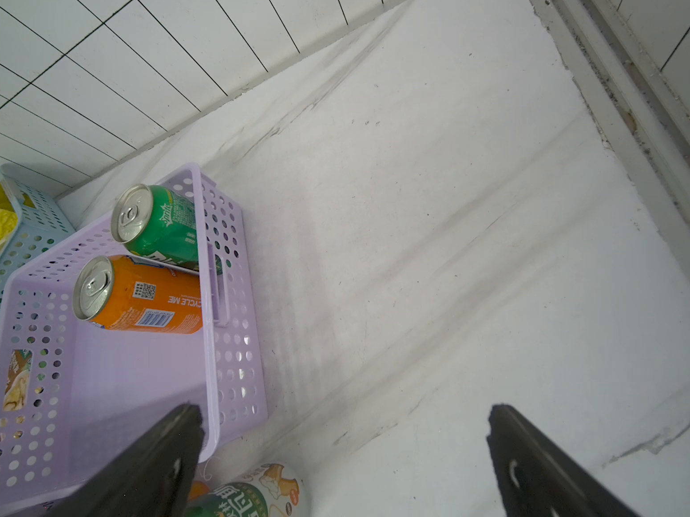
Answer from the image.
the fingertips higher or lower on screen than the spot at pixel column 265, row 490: Higher
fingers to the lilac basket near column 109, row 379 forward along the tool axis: 0.213 metres
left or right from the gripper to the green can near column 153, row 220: Left
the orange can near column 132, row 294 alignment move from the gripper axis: Left by 0.195 metres and down by 0.066 metres
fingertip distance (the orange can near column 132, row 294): 0.261 metres
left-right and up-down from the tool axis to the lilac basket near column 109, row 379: Left by 0.311 metres and down by 0.226 metres
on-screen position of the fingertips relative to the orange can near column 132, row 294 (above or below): Below
